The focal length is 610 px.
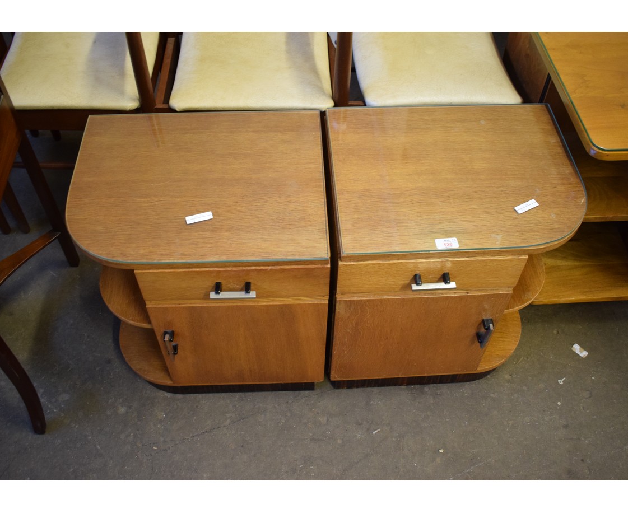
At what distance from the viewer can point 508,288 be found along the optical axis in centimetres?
127

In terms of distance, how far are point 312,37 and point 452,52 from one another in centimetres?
38

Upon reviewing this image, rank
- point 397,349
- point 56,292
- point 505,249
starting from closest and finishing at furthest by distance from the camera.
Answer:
point 505,249, point 397,349, point 56,292

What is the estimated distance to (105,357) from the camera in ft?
5.34

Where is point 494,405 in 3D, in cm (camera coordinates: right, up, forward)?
(46, -37, 156)

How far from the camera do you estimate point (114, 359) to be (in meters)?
1.63

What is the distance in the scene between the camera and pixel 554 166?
1288mm

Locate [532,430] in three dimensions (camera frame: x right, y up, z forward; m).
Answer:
(0.54, -0.42, 1.52)

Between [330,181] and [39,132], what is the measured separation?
1310mm

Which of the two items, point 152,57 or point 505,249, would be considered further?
point 152,57

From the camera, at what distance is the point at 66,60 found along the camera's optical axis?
5.18 feet

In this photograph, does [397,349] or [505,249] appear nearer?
[505,249]

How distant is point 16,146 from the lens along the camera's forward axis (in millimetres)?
1464

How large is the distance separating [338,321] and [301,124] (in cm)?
45

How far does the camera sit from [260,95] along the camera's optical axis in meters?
1.50

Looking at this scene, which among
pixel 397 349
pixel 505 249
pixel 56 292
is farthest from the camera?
pixel 56 292

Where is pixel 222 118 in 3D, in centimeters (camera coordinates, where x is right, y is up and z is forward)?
(-21, 32, 138)

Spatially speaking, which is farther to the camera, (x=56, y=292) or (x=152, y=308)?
(x=56, y=292)

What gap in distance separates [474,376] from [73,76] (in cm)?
128

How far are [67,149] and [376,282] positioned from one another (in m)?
1.34

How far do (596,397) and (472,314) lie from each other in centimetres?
51

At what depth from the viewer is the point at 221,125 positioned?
136 cm

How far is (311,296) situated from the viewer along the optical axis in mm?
1253
